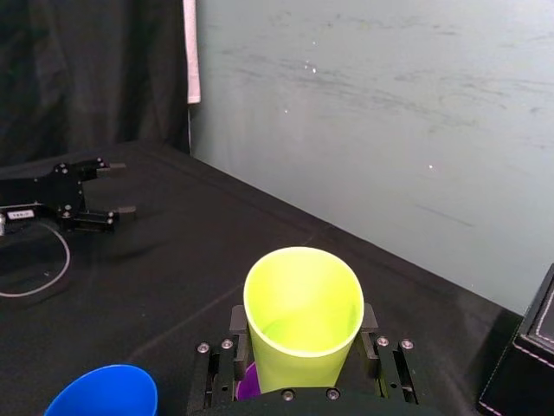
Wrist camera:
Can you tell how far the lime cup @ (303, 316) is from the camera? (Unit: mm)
196
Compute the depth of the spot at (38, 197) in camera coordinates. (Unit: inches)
14.2
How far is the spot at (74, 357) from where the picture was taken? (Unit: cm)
32.1
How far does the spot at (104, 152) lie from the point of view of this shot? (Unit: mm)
773
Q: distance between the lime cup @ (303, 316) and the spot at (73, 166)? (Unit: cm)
35.2
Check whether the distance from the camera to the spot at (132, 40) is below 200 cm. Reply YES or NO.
YES
